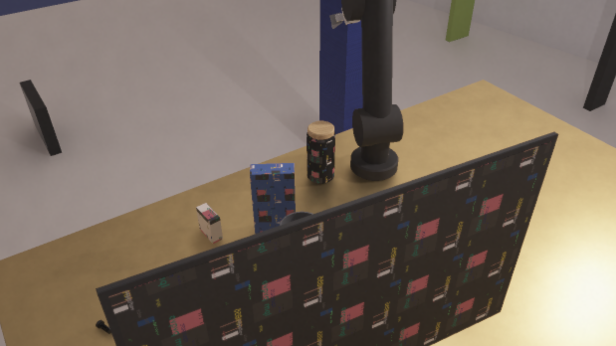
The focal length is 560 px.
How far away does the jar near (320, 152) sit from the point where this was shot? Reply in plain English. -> The depth of the jar near (320, 152) is 1330 millimeters.
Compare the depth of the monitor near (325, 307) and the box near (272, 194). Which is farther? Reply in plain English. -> Of the monitor near (325, 307) and the box near (272, 194), the one farther from the camera is the box.
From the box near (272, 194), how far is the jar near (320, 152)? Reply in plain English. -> As the crow flies, the box near (272, 194) to the jar near (320, 152) is 212 millimeters.
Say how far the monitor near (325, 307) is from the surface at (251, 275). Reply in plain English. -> The monitor near (325, 307) and the surface at (251, 275) are 145 millimeters apart.
